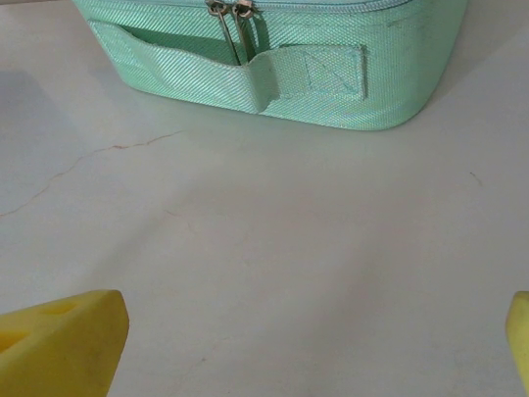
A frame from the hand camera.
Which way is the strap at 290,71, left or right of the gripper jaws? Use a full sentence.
The side of the gripper that the strap at 290,71 is on is the left.
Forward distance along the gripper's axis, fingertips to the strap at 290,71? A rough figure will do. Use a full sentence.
Projected onto the approach axis, the distance from the fingertips to the strap at 290,71 comes to 0.14 m.
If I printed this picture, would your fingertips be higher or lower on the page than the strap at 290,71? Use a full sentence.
The fingertips are lower in the picture.
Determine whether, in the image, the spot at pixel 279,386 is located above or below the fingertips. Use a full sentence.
In the image, the spot at pixel 279,386 is below the fingertips.
